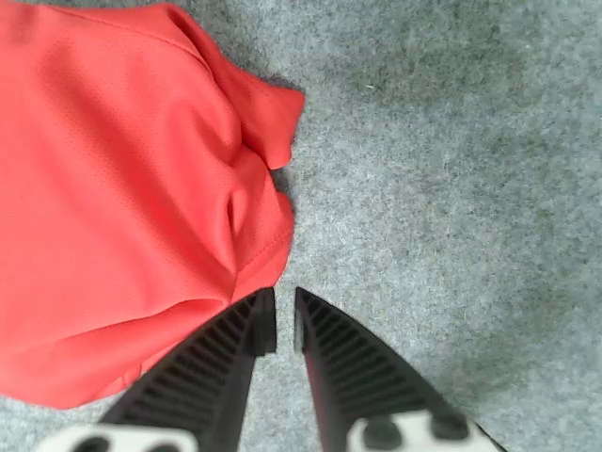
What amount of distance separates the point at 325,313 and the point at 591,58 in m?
0.181

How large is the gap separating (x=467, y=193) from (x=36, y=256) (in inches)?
7.73

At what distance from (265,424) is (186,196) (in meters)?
0.165

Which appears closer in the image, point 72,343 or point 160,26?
point 160,26

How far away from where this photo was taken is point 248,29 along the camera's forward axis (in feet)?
0.642

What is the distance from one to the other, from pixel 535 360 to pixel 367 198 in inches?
5.37

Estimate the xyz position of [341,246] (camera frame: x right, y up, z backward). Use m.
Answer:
(0.023, -0.010, -0.226)

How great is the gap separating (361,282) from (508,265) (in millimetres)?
78

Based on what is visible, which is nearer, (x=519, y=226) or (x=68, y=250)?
(x=68, y=250)

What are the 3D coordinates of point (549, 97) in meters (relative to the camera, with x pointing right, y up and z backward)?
(0.119, 0.061, -0.202)

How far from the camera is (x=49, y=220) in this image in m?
0.161

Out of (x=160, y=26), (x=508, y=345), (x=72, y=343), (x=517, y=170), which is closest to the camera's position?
(x=160, y=26)

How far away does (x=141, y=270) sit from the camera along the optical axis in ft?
0.539

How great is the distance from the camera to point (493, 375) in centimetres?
24.5

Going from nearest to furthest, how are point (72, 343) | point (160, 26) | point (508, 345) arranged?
point (160, 26), point (72, 343), point (508, 345)

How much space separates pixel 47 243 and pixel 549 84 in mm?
229

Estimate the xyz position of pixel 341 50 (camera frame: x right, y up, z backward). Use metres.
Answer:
(0.020, 0.082, -0.198)

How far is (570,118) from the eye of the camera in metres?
0.204

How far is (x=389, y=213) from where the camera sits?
0.220 metres

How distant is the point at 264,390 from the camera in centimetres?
25.4

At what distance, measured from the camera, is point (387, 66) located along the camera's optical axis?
0.654 ft

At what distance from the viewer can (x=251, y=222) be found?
188mm

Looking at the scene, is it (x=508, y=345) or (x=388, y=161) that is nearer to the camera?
(x=388, y=161)
